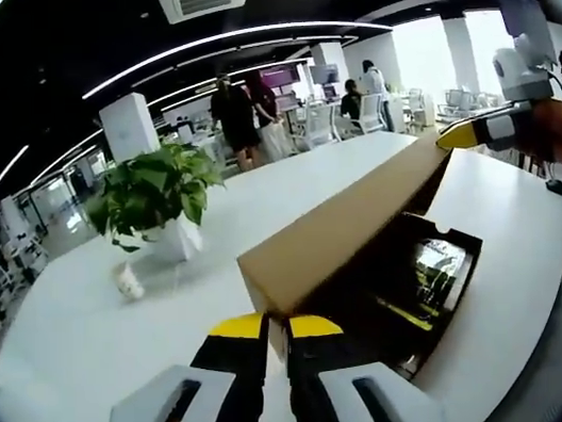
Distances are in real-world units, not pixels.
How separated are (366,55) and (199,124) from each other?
16.833 feet

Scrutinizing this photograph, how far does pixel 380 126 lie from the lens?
118.36 inches

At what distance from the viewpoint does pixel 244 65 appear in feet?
18.488

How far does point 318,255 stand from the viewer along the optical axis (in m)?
0.126

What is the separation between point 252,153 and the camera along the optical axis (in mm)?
2896

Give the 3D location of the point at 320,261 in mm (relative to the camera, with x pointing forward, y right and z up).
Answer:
(122, 22, -28)

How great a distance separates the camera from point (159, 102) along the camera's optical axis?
506.7 cm

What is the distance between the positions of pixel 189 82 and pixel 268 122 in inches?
162.74

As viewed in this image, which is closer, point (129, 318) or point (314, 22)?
point (129, 318)

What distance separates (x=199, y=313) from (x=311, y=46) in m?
7.356

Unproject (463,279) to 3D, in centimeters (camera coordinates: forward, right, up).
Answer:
(22.1, 24.8, -9.2)

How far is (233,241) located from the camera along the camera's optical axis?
23.35 inches

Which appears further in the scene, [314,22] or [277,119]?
[314,22]

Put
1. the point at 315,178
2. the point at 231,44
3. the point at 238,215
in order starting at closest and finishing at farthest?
the point at 238,215
the point at 315,178
the point at 231,44

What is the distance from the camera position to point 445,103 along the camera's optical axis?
137.95 inches

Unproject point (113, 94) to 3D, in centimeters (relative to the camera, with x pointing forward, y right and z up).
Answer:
(336.9, -360.1, 253.7)

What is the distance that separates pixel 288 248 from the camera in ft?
0.434

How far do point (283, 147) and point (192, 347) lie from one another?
2.897m

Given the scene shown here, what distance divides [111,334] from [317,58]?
7288 mm

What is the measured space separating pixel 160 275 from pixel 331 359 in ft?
1.932

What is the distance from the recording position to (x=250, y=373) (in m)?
0.063

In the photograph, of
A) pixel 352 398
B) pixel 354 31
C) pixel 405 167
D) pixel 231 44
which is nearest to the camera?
pixel 352 398

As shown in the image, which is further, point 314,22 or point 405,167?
point 314,22
